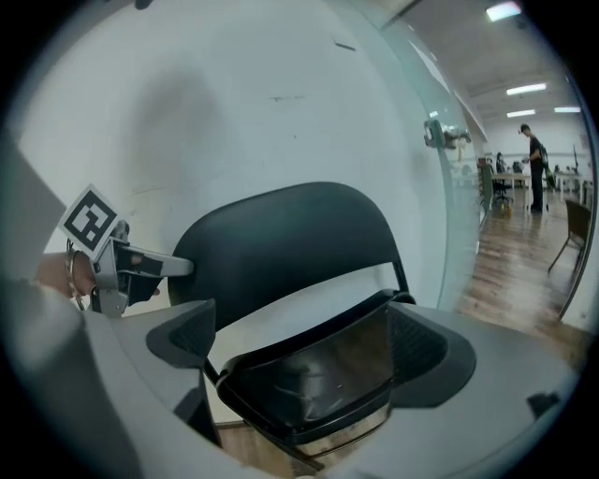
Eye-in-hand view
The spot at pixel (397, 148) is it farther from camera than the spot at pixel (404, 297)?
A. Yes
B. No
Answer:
A
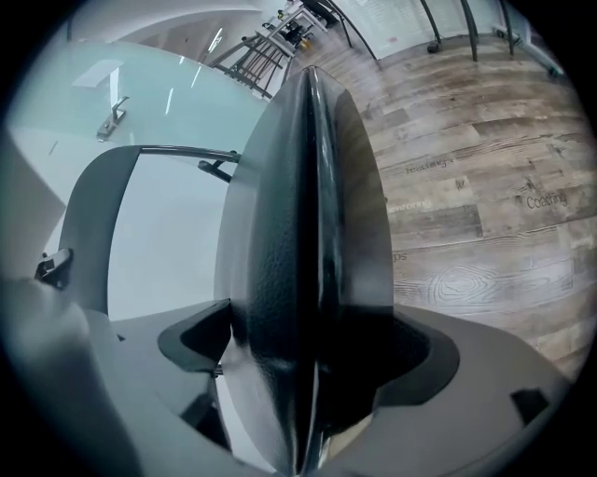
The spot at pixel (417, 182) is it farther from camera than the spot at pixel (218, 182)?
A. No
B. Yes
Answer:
A
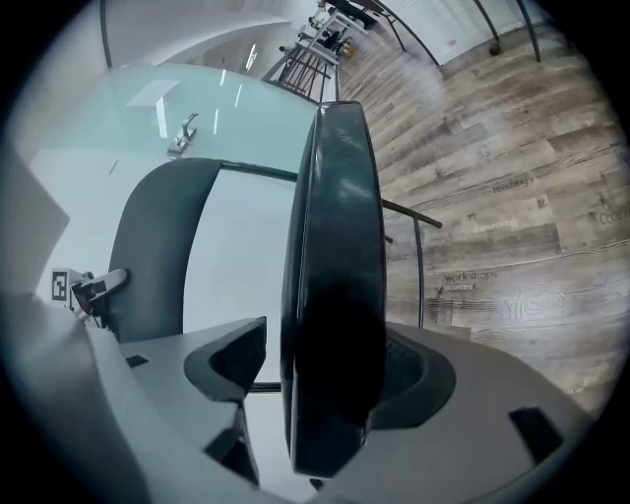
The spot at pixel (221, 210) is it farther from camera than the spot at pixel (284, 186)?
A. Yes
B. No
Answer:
B
